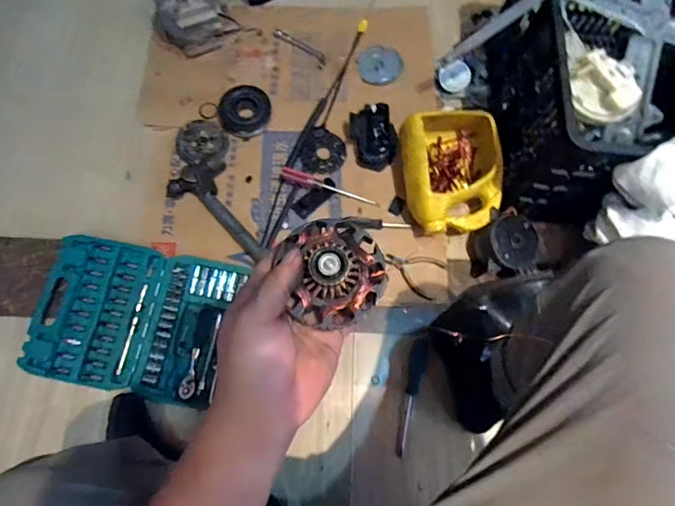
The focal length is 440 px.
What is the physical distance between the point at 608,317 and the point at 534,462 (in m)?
0.151

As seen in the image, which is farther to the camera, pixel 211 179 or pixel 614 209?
pixel 211 179

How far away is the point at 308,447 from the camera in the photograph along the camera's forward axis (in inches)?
29.45

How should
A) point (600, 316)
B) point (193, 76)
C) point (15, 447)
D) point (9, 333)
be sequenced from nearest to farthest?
point (600, 316), point (15, 447), point (9, 333), point (193, 76)

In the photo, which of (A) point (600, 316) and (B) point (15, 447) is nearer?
(A) point (600, 316)

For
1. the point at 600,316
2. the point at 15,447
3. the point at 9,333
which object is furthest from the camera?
the point at 9,333

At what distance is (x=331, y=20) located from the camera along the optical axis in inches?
40.55

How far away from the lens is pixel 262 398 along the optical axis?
0.894 ft

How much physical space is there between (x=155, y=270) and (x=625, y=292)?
2.386ft

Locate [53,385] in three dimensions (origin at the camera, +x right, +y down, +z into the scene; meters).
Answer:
(-0.512, 0.239, 0.789)

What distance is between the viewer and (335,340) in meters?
0.318

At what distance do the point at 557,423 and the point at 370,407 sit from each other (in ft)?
1.348

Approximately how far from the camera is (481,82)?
995mm

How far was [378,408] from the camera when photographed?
0.778m

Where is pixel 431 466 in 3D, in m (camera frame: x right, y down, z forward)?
(0.158, 0.361, 0.754)

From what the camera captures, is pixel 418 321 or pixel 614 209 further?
pixel 418 321

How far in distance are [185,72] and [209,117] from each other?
0.134 meters

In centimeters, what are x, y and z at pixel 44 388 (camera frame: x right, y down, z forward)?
(-52.3, 24.2, 78.1)

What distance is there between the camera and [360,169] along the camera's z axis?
905 millimetres

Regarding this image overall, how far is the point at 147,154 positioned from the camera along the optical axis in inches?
36.02

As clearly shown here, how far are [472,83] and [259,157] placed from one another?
1.666ft

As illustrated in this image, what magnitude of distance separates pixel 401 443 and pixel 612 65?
2.307 feet

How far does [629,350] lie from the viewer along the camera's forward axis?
383 mm
